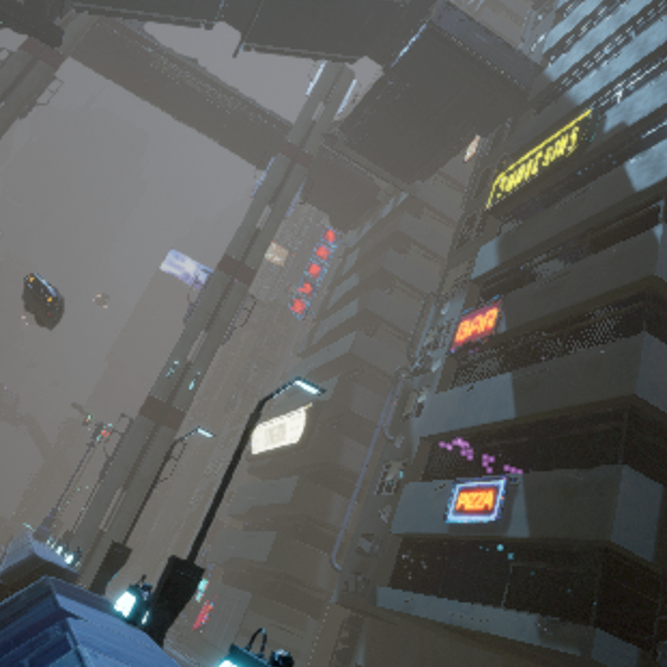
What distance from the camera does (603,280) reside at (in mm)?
17002

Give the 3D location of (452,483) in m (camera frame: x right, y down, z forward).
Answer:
(3.23, 3.88, 18.87)

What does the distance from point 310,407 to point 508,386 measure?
22115mm

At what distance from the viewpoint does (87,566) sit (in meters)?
33.8

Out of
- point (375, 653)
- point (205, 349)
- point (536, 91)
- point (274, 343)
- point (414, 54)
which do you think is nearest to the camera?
point (375, 653)

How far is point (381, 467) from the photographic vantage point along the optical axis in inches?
1088

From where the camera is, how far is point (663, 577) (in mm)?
12791

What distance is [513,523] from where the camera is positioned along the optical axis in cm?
1599

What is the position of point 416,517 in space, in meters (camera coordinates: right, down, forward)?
(2.39, 5.07, 20.11)

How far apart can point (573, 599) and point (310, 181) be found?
38293mm

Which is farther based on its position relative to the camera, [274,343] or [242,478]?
[274,343]

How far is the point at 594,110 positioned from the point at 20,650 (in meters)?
20.9

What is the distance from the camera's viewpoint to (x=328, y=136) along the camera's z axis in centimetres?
4142

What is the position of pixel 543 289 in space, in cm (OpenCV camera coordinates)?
(604, -134, 1951)

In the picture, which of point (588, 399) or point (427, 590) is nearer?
point (588, 399)

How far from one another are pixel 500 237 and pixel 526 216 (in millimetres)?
1166

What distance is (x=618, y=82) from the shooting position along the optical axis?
21.6 meters

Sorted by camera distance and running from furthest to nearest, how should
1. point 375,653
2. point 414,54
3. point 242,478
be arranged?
point 242,478 → point 414,54 → point 375,653

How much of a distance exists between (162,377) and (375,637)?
1771 centimetres

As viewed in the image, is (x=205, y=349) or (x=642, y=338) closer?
(x=642, y=338)

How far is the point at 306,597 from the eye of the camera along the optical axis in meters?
37.1

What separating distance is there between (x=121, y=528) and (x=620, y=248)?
27.3m

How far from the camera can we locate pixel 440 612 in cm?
1702
